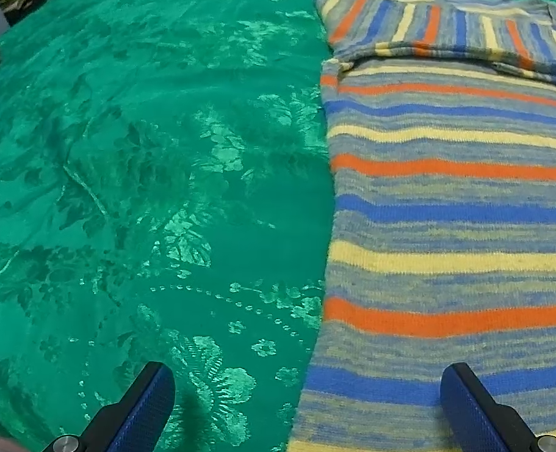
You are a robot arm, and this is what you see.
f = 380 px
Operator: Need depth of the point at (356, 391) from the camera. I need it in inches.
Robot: 4.6 in
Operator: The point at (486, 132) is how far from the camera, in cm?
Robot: 18.6 cm
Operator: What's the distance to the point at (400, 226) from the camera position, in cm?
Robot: 15.7 cm
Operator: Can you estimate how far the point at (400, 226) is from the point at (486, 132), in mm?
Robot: 90 mm
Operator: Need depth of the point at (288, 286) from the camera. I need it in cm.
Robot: 15.0 cm
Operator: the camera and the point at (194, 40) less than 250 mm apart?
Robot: no
